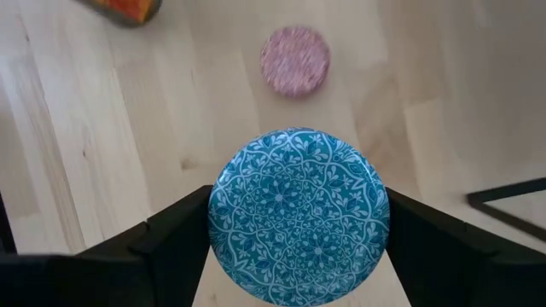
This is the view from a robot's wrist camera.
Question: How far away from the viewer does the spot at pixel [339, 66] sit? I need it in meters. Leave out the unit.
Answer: 0.275

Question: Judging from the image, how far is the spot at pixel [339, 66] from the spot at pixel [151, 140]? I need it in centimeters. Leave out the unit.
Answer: 21.5

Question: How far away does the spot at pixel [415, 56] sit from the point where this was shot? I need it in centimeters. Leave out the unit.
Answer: 26.5

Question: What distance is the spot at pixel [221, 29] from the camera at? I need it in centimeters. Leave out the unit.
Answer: 28.7

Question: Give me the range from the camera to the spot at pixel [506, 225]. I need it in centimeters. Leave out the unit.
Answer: 26.3

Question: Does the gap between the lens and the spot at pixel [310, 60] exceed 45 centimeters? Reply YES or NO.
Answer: NO

